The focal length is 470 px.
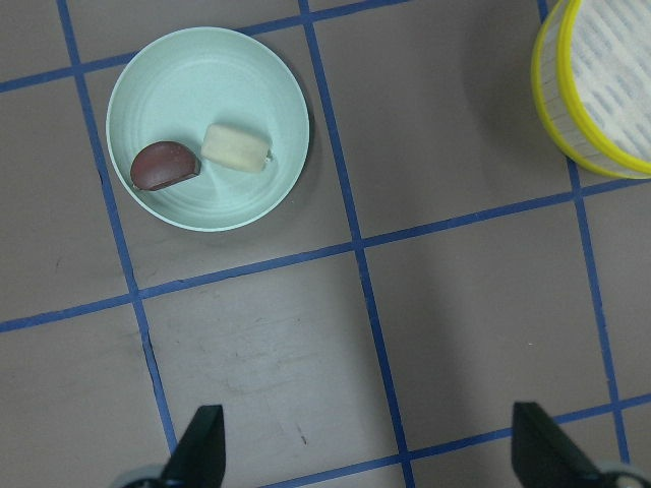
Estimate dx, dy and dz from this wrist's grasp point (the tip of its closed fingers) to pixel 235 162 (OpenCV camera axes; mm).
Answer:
(-104, -137, 297)

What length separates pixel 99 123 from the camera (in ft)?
1.59

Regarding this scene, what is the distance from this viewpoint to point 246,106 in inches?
19.09

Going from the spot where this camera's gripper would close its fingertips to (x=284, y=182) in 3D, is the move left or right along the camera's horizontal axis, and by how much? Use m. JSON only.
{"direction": "left", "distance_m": 0.058}

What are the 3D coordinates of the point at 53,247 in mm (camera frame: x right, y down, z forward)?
(-289, 5, 490)

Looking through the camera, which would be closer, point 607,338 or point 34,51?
point 34,51

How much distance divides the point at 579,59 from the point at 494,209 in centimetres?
16.0

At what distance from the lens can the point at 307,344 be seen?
0.51m

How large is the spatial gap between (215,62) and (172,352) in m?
0.31

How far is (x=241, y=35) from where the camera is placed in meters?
0.46

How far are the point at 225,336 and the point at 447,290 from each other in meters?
0.24

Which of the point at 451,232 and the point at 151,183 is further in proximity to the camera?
the point at 451,232

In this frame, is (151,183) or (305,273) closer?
(151,183)

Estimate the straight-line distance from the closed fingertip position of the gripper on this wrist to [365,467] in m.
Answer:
0.40

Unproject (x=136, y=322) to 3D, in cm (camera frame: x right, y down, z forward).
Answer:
(-20.4, 8.4, 49.8)

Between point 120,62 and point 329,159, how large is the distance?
235 millimetres

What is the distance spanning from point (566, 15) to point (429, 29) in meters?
0.13

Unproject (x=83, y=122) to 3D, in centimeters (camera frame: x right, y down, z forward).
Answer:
(-25.4, -12.5, 48.4)

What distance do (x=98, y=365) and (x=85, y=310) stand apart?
0.197 ft

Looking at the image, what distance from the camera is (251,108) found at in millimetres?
485

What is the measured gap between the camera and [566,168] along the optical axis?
0.50m

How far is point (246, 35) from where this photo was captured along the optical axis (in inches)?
19.05

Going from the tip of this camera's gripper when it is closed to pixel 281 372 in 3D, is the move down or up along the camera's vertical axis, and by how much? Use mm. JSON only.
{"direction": "down", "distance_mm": 81}

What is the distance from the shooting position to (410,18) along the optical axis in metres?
0.49

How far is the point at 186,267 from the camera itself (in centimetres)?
49.6
